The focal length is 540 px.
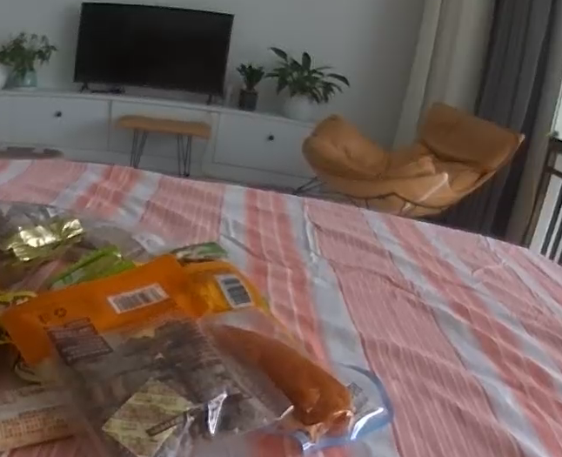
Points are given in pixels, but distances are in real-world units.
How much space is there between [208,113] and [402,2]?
1354 mm

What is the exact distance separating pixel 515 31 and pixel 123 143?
7.215 feet

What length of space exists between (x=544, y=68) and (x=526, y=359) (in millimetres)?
2439

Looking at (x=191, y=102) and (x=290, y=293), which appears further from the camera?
(x=191, y=102)

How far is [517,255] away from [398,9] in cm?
266.7

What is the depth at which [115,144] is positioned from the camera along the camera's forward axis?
9.537ft

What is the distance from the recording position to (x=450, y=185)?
2145 millimetres

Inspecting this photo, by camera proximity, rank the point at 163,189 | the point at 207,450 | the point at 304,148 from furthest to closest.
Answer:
1. the point at 304,148
2. the point at 163,189
3. the point at 207,450

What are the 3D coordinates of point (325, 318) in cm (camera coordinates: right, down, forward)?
(3.4, 6.7, 40.1)

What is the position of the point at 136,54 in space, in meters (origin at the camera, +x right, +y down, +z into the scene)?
(-0.806, -1.054, 2.977)

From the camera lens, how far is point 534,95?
7.994 ft

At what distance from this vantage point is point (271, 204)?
2.278ft

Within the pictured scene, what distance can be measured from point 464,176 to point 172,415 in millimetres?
2205

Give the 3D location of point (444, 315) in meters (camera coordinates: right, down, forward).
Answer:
(0.146, 0.071, 0.456)

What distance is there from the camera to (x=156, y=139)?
290.0 centimetres

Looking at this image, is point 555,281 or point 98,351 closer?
point 98,351

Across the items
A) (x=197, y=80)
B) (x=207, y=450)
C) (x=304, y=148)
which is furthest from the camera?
(x=197, y=80)

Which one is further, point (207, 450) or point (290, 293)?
point (290, 293)

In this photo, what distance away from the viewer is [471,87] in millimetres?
2798

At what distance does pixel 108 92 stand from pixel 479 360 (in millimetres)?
3018

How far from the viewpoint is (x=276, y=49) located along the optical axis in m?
3.04

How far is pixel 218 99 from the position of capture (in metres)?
3.12

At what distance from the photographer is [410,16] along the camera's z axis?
3023mm
